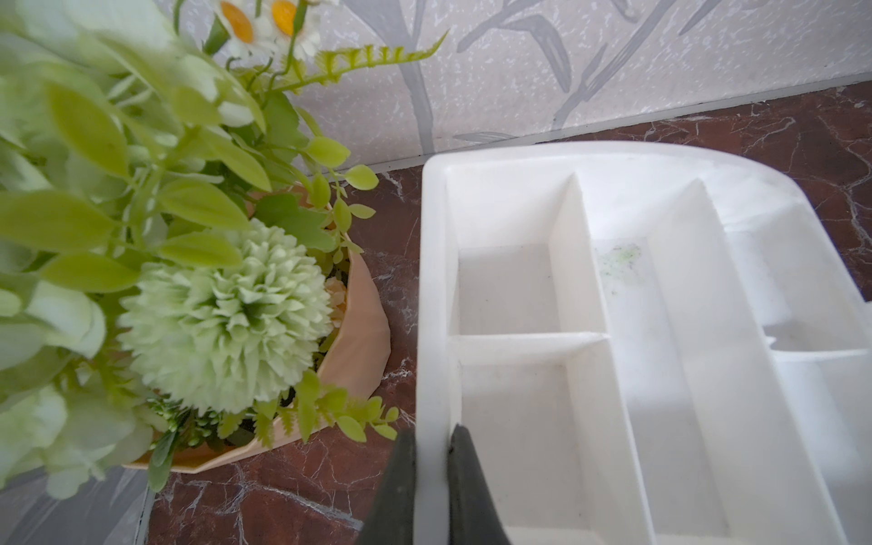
[INFO] distance, fingertips to the white organiser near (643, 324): 5 in
